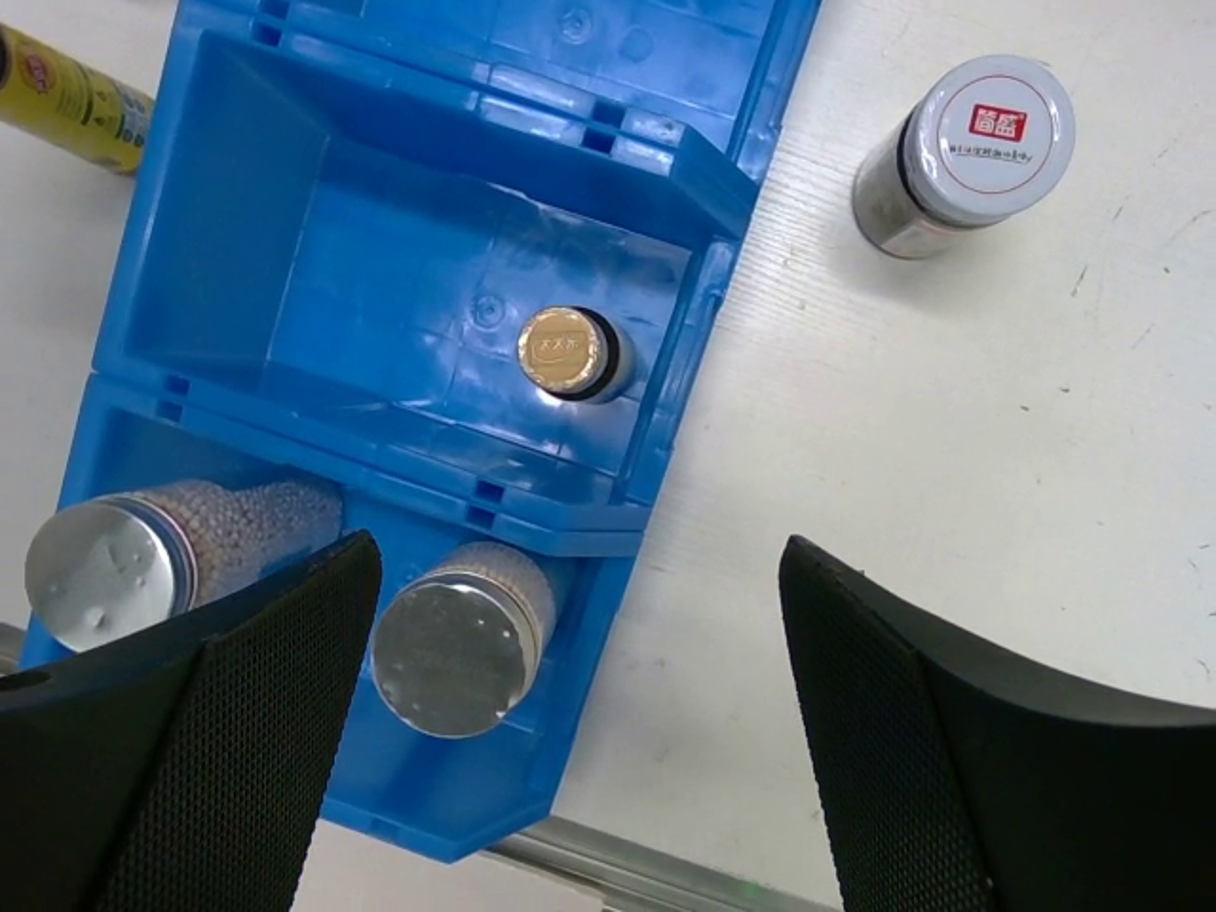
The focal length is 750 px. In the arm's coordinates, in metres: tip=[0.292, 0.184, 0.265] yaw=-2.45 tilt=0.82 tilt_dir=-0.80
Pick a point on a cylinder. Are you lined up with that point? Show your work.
Cylinder: pixel (462, 635)
Going straight down, the gripper lands at: (627, 473)
Error right in the picture ≈ -0.051 m
Error up in the picture ≈ -0.050 m
Picture right, in the arm's axes = (cos(yaw), sin(yaw)) = (cos(-2.45), sin(-2.45)) = (-0.770, -0.638)
Picture up, in the arm's axes = (-sin(yaw), cos(yaw)) = (0.638, -0.770)
Move = error right · picture right + error up · picture up = -0.051 · (-0.770, -0.638) + (-0.050) · (0.638, -0.770) = (0.007, 0.071) m
New position = tip + move = (0.292, 0.184) + (0.007, 0.071) = (0.299, 0.255) m
Distance to move = √(0.007² + 0.071²) = 0.071 m
Lined up (within 0.02 m)? 0.071 ≥ 0.02, so no
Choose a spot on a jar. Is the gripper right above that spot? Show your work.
Jar: pixel (981, 151)
Going straight down, the gripper lands at: (627, 473)
Error right in the picture ≈ 0.137 m
Error up in the picture ≈ 0.131 m
Picture right, in the arm's axes = (cos(yaw), sin(yaw)) = (cos(-2.45), sin(-2.45)) = (-0.770, -0.638)
Picture up, in the arm's axes = (-sin(yaw), cos(yaw)) = (0.638, -0.770)
Move = error right · picture right + error up · picture up = 0.137 · (-0.770, -0.638) + 0.131 · (0.638, -0.770) = (-0.022, -0.188) m
New position = tip + move = (0.292, 0.184) + (-0.022, -0.188) = (0.270, -0.004) m
Distance to move = √((-0.022)² + (-0.188)²) = 0.189 m
Lined up (within 0.02 m)? 0.189 ≥ 0.02, so no
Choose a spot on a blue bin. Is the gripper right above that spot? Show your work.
Blue bin: pixel (382, 179)
Going straight down, the gripper lands at: (627, 473)
Error right in the picture ≈ -0.135 m
Error up in the picture ≈ 0.149 m
Picture right, in the arm's axes = (cos(yaw), sin(yaw)) = (cos(-2.45), sin(-2.45)) = (-0.770, -0.638)
Picture up, in the arm's axes = (-sin(yaw), cos(yaw)) = (0.638, -0.770)
Move = error right · picture right + error up · picture up = -0.135 · (-0.770, -0.638) + 0.149 · (0.638, -0.770) = (0.199, -0.029) m
New position = tip + move = (0.292, 0.184) + (0.199, -0.029) = (0.491, 0.155) m
Distance to move = √(0.199² + (-0.029)²) = 0.201 m
Lined up (within 0.02 m)? 0.201 ≥ 0.02, so no
